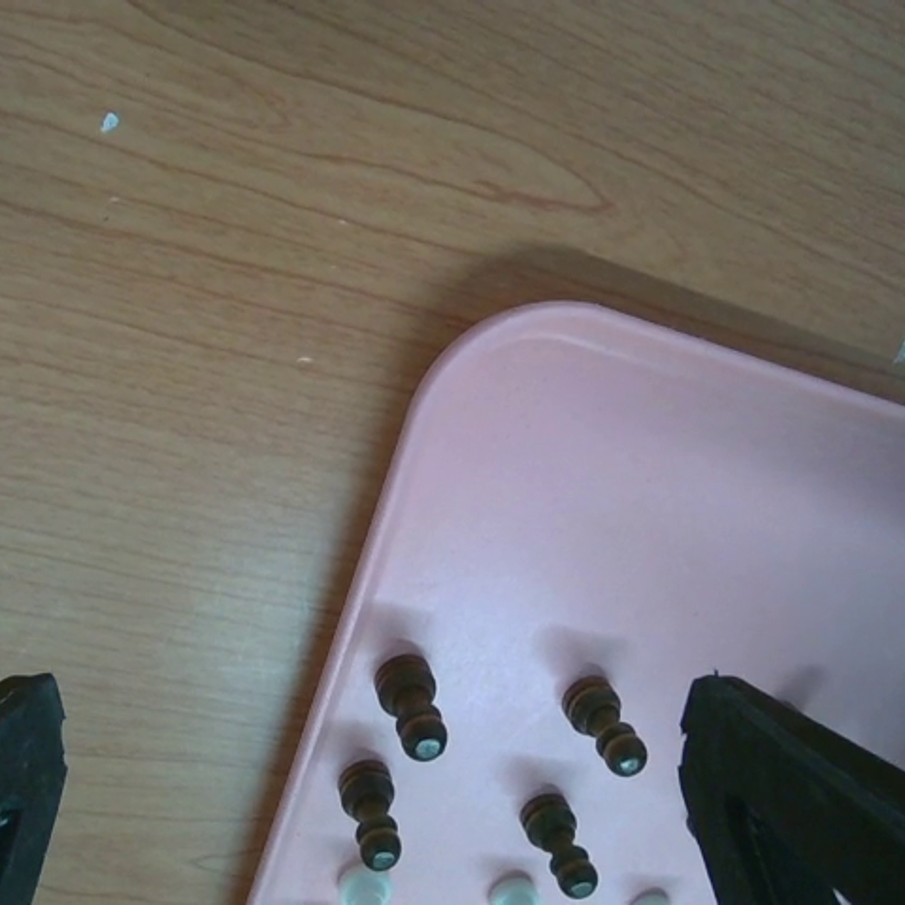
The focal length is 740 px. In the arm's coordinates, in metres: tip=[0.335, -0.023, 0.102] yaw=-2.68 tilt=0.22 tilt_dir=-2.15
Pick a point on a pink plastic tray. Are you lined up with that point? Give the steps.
Pink plastic tray: at (653, 508)
Spot straight below the gripper: (303, 483)
Error right in the image ≈ 0.092 m
Error up in the image ≈ -0.012 m
Image right, in the arm's axes = (cos(yaw), sin(yaw)) = (cos(-2.68), sin(-2.68)) = (-0.895, -0.445)
Image up, in the arm's axes = (-sin(yaw), cos(yaw)) = (0.445, -0.895)
Move = error right × image right + error up × image up = 0.092 × (-0.895, -0.445) + (-0.012) × (0.445, -0.895) = (-0.088, -0.030) m
New position = tip + move = (0.335, -0.023) + (-0.088, -0.030) = (0.247, -0.053) m
Distance to move = √((-0.088)² + (-0.030)²) = 0.093 m
Lined up (within 0.02 m)? 0.093 ≥ 0.02, so no
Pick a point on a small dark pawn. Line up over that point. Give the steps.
Small dark pawn: at (406, 687)
Spot straight below the gripper: (303, 483)
Error right in the image ≈ 0.024 m
Error up in the image ≈ -0.053 m
Image right, in the arm's axes = (cos(yaw), sin(yaw)) = (cos(-2.68), sin(-2.68)) = (-0.895, -0.445)
Image up, in the arm's axes = (-sin(yaw), cos(yaw)) = (0.445, -0.895)
Move = error right × image right + error up × image up = 0.024 × (-0.895, -0.445) + (-0.053) × (0.445, -0.895) = (-0.045, 0.037) m
New position = tip + move = (0.335, -0.023) + (-0.045, 0.037) = (0.290, 0.014) m
Distance to move = √((-0.045)² + 0.037²) = 0.058 m
Lined up to begin with (within 0.02 m)? 0.058 ≥ 0.02, so no
